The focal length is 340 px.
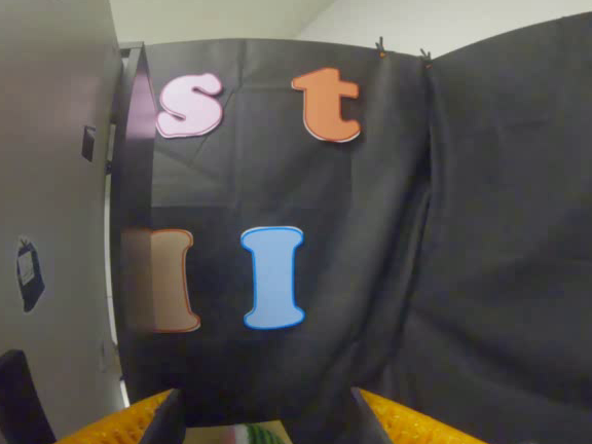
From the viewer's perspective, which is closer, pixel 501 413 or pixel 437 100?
pixel 501 413

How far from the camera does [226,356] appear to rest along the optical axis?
31.23 inches

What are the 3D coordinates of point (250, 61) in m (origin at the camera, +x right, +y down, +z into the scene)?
(-0.114, -0.502, 0.808)

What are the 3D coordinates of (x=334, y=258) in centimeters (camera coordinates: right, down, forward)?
(9.8, 10.4, 84.5)

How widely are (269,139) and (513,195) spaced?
23.34 inches

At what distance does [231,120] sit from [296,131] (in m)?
0.163

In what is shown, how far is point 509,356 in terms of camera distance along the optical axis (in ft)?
1.865

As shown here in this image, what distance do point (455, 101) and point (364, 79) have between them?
261 mm

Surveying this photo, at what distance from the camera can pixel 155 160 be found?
76.7 centimetres

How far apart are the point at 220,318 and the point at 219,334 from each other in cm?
5.2

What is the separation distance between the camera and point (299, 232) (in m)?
0.823

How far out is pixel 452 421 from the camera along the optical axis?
2.101 ft

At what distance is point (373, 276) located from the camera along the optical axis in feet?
2.748

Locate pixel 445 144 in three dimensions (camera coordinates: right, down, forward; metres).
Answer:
(0.406, -0.253, 0.838)

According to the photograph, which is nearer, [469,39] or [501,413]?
[501,413]

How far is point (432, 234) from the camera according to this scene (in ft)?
2.808

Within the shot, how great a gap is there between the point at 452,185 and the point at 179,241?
70.5 cm

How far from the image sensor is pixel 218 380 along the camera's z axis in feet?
2.594

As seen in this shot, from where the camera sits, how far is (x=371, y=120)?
2.823 ft

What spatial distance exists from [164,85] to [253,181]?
1.256 feet
